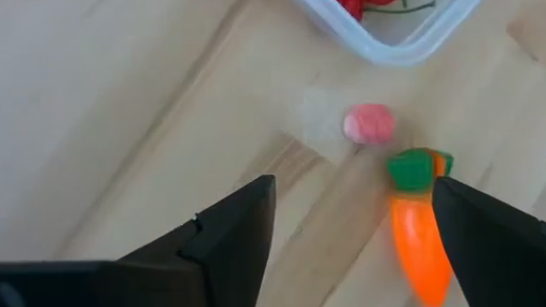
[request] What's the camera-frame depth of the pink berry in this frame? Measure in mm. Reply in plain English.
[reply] In camera coordinates, the pink berry has a depth of 209 millimetres.
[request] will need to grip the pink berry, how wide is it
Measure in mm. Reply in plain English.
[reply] The real-world width of the pink berry is close to 31 millimetres.
